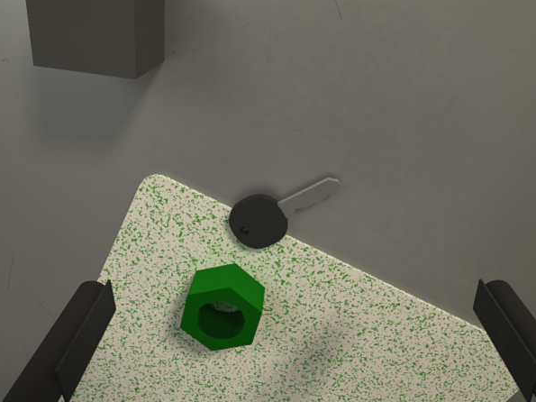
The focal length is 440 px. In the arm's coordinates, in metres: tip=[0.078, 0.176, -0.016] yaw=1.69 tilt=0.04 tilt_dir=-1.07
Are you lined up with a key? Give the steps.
Key: at (273, 214)
Spot straight below the gripper: (297, 204)
Error right in the picture ≈ -0.010 m
Error up in the picture ≈ -0.002 m
Picture right, in the arm's axes = (cos(yaw), sin(yaw)) = (cos(1.69), sin(1.69)) = (-0.119, 0.993)
Picture up, in the arm's axes = (-sin(yaw), cos(yaw)) = (-0.993, -0.119)
Move = error right × picture right + error up × picture up = -0.010 × (-0.119, 0.993) + (-0.002) × (-0.993, -0.119) = (0.003, -0.010) m
Target = tip + move = (0.078, 0.176) + (0.003, -0.010) = (0.081, 0.166) m
Length of the move = √(0.003² + (-0.010)²) = 0.010 m
Lined up (within 0.02 m)? 0.010 < 0.02, so yes
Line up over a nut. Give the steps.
Nut: at (218, 322)
Spot straight below the gripper: (297, 204)
Error right in the picture ≈ -0.035 m
Error up in the picture ≈ -0.056 m
Picture right, in the arm's axes = (cos(yaw), sin(yaw)) = (cos(1.69), sin(1.69)) = (-0.119, 0.993)
Picture up, in the arm's axes = (-sin(yaw), cos(yaw)) = (-0.993, -0.119)
Move = error right × picture right + error up × picture up = -0.035 × (-0.119, 0.993) + (-0.056) × (-0.993, -0.119) = (0.060, -0.028) m
Target = tip + move = (0.078, 0.176) + (0.060, -0.028) = (0.138, 0.148) m
Length of the move = √(0.060² + (-0.028)²) = 0.066 m
Lined up before moving (within 0.02 m)? 0.066 ≥ 0.02, so no
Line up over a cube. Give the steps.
Cube: at (96, 20)
Spot straight below the gripper: (297, 204)
Error right in the picture ≈ -0.058 m
Error up in the picture ≈ 0.074 m
Picture right, in the arm's axes = (cos(yaw), sin(yaw)) = (cos(1.69), sin(1.69)) = (-0.119, 0.993)
Picture up, in the arm's axes = (-sin(yaw), cos(yaw)) = (-0.993, -0.119)
Move = error right × picture right + error up × picture up = -0.058 × (-0.119, 0.993) + 0.074 × (-0.993, -0.119) = (-0.067, -0.066) m
Target = tip + move = (0.078, 0.176) + (-0.067, -0.066) = (0.011, 0.110) m
Length of the move = √((-0.067)² + (-0.066)²) = 0.094 m
Lined up before moving (within 0.02 m)? 0.094 ≥ 0.02, so no
